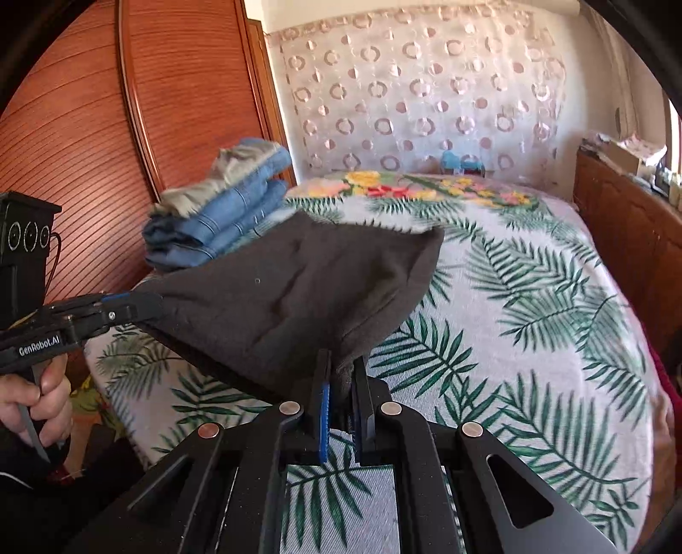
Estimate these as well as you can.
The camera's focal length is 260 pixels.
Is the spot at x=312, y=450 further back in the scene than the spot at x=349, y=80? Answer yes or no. No
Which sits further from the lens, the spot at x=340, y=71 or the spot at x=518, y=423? The spot at x=340, y=71
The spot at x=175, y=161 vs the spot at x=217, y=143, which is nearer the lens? The spot at x=175, y=161
